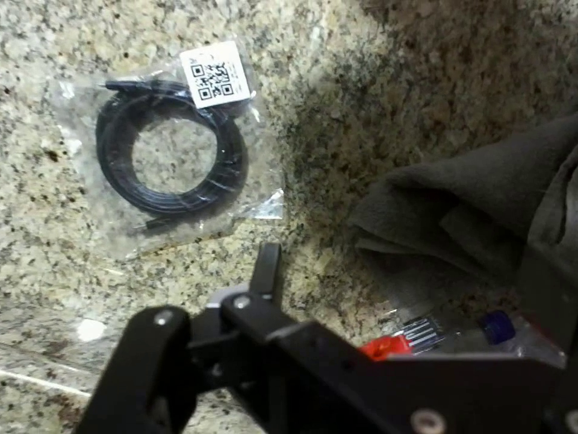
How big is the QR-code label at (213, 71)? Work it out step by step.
Actual size ~ 5.1 cm
Opposite edges: (206, 46), (223, 103)
Size in pixels = sqrt((223 - 206)**2 + (103 - 46)**2) = 59 px
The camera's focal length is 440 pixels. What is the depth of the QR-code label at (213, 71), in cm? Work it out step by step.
Distance = focal length * actual size / size in pixels = 440 * 5.1 / 59 = 38.0 cm
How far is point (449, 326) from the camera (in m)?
0.45
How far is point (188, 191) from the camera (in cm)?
42.7
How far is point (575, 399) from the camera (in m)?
0.07
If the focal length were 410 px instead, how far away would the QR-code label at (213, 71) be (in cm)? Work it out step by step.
Distance = focal length * actual size / size in pixels = 410 * 5.1 / 59 = 35.4 cm
